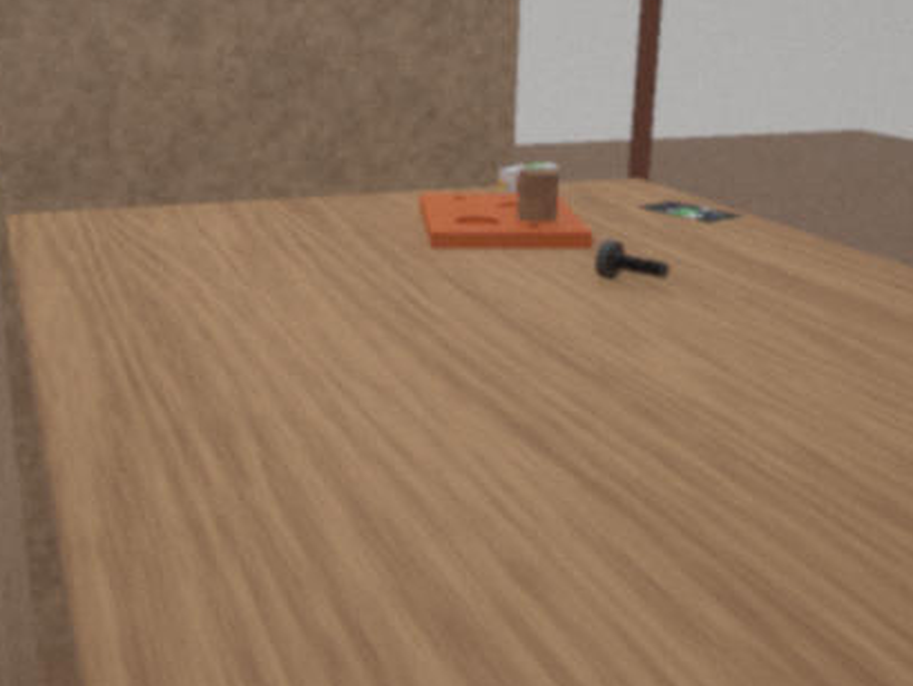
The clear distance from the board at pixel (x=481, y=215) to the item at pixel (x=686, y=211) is 79mm.
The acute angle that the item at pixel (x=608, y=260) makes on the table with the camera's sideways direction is 40 degrees.
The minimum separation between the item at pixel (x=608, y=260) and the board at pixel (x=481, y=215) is 78mm.
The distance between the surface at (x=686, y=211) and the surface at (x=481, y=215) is 223mm.
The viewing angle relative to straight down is 72 degrees.
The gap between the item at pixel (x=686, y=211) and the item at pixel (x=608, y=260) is 216mm.
